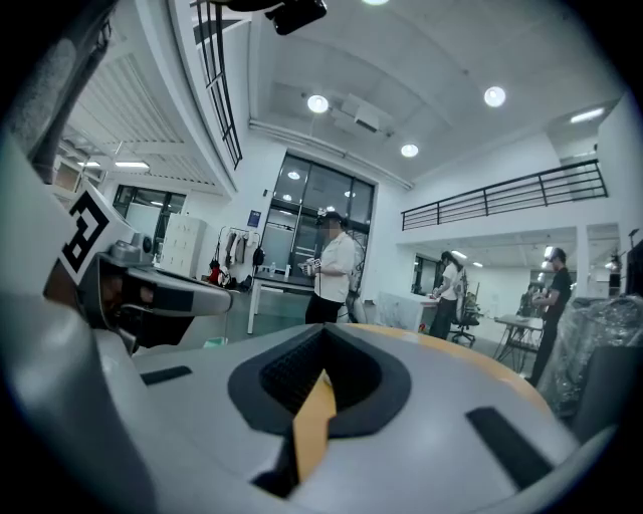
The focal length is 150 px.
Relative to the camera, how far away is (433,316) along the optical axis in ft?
6.498

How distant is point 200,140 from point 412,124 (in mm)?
4760

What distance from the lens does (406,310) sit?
6.863ft

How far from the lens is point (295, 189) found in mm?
4410

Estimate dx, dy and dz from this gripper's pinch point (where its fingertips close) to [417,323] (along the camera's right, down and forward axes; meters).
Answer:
(1.358, 1.007, 1.752)

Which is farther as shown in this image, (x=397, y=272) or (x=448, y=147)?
(x=397, y=272)

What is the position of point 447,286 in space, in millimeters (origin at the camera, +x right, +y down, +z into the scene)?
(1873, 548, 1886)

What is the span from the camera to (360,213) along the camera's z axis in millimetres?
5052

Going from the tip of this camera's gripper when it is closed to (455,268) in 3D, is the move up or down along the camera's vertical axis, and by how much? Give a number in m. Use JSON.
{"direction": "down", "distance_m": 0.222}

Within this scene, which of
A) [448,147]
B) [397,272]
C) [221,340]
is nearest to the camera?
[221,340]

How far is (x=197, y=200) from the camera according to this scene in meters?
3.360

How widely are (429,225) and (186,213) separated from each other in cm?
695.4

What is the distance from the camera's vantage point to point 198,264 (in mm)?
3368

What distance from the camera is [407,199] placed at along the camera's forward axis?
4.962 m

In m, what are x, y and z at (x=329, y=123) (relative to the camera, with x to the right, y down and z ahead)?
(0.154, -3.829, 3.784)

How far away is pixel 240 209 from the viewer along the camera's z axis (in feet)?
12.263

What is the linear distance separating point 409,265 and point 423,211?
1984mm

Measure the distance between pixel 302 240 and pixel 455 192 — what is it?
458.3 cm

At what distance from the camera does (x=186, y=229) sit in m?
2.993

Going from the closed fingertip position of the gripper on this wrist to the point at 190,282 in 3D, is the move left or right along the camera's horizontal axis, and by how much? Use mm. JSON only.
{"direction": "left", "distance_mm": 116}

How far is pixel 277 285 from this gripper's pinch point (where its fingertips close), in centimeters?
183.3

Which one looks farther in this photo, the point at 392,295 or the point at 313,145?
the point at 313,145

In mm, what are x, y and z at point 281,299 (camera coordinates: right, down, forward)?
(-1051, 1229, 3605)

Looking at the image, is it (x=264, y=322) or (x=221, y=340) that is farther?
(x=264, y=322)

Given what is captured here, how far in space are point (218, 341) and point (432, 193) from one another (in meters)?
5.902

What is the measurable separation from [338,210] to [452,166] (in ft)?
12.642

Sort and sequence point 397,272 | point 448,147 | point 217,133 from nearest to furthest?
point 217,133 < point 448,147 < point 397,272
